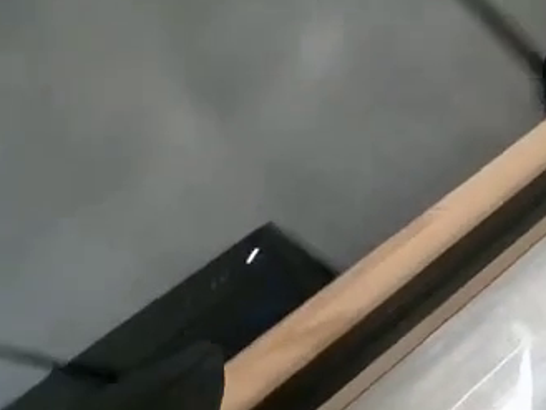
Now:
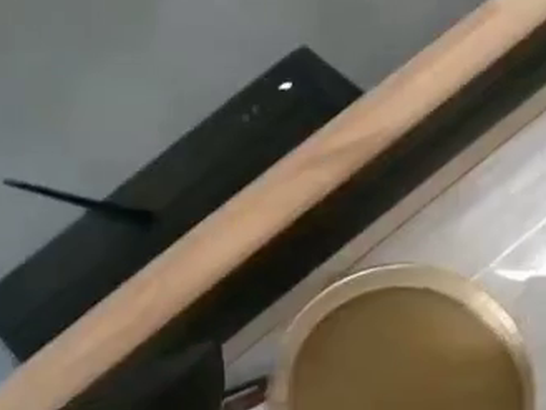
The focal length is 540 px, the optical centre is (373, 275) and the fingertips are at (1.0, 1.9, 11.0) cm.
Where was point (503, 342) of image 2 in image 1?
out of view
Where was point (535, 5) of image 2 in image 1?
[464, 217]
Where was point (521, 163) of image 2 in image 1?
[467, 333]
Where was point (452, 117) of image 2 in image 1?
[405, 300]
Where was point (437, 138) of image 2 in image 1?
[393, 319]
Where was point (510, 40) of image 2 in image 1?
[449, 240]
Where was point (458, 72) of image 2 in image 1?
[408, 265]
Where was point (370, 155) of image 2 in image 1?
[335, 336]
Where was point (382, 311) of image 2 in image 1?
out of view
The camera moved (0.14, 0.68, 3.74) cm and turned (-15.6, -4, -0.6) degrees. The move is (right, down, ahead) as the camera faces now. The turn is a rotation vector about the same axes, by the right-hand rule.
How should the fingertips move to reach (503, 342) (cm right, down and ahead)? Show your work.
Match in image 1: out of view, so can't triangulate
Depth ≈ 11.9 cm
Right of the camera = (x - centre x) × depth / focal length = (503 - 373) × 11.9 / 540 = 2.9 cm
Down from the camera = (y - centre y) × depth / focal length = (342 - 275) × 11.9 / 540 = 1.5 cm
From the fingertips = (right, down, depth) - fingertips = (2.9, 1.5, 11.9) - (1.0, 1.9, 11.0) = (1.9, -0.4, 0.9) cm
If I closed now, would that point be between the fingertips? maybe
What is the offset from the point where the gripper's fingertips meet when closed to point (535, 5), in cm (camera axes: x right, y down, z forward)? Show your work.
Match in image 1: (464, 217)
Lens distortion: small
With the camera's turn undone = (464, 217) rotated by (15.6, 4, 0.6) degrees = (513, 59)
Disparity in y = 59 - 5 = 54 px
Pixels from centre = 59 - 275 = -216 px
Depth = (focal length × move down - pixels from centre × move ahead) / disparity = (540 × 0.68 - (-216) × 3.74) / 54 = (367.2 - (-807.84)) / 54 = 1175.04 / 54 = 21.8 cm
Right of the camera ≈ 6.6 cm
Down from the camera ≈ -11.0 cm
From the fingertips = (right, down, depth) - fingertips = (6.6, -11.0, 21.8) - (1.0, 1.9, 11.0) = (5.6, -12.9, 10.8) cm
If I closed now, would that point be between the fingertips? no
